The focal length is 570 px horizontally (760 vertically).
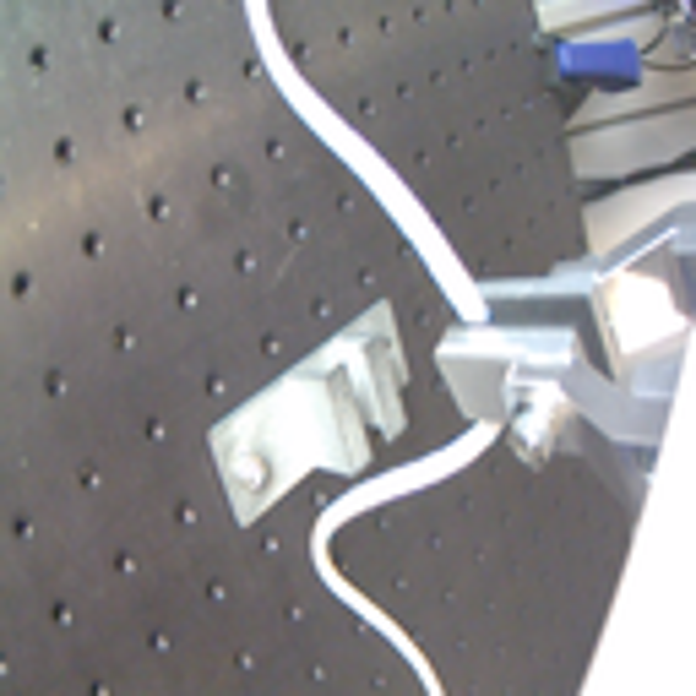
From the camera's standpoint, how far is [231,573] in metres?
0.196

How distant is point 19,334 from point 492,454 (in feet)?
0.726

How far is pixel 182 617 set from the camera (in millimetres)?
184

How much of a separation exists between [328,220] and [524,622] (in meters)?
0.209

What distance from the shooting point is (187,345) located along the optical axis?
0.187m

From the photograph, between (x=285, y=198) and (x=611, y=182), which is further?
(x=611, y=182)

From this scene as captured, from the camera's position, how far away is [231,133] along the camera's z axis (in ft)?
0.647

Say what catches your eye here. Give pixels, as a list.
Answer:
- cable [383,165]

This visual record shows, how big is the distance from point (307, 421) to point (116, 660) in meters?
0.093

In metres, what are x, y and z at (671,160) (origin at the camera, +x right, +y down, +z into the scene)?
(0.609, -0.260, 0.927)

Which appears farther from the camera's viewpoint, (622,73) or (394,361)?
(622,73)

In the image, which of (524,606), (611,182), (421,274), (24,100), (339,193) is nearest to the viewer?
(24,100)

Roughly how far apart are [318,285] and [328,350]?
0.064ft

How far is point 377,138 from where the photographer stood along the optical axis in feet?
0.783

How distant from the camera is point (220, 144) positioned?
0.639ft

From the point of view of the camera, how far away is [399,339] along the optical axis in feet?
0.801

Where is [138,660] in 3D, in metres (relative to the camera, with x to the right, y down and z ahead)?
(-0.069, 0.079, 0.174)

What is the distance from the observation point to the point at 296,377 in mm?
204
